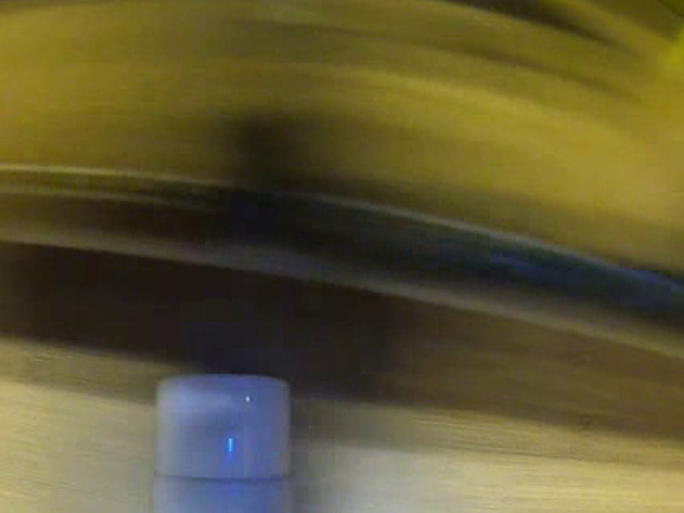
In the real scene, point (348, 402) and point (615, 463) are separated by 4 inches, point to point.
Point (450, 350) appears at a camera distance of 7 inches.
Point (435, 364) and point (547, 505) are 3 inches apart.
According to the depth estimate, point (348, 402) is 6 inches from the camera.
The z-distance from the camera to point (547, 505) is 6 inches.
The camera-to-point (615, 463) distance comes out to 7 inches.
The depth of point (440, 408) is 6 inches.
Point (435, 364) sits 7 inches from the camera.
